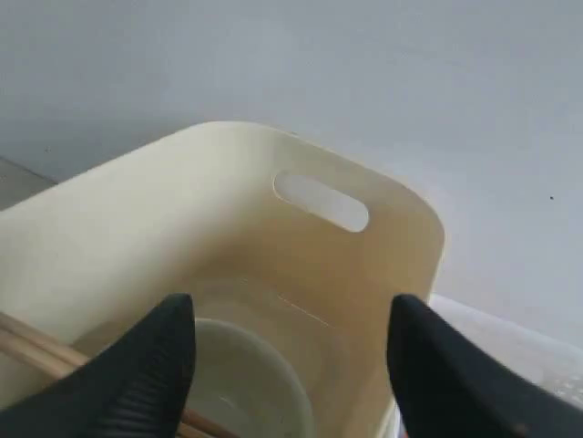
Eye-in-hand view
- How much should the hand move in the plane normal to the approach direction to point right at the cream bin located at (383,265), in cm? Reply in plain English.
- Aligning the claw with the cream bin located at (383,265) in the tool frame takes 6 cm to the right and 7 cm down.
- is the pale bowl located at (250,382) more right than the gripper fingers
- no
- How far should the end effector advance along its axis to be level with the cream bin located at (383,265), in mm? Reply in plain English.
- Along the gripper's pointing direction, the cream bin located at (383,265) lies ahead of the fingertips by 167 mm.
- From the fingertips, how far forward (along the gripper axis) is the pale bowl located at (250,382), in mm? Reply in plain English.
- The forward offset of the pale bowl located at (250,382) from the gripper's fingertips along the approach axis is 114 mm.
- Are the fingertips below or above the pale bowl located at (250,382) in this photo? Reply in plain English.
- The fingertips appear above the pale bowl located at (250,382) in the photo.
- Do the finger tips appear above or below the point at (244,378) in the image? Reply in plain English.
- In the image, the finger tips are above the point at (244,378).
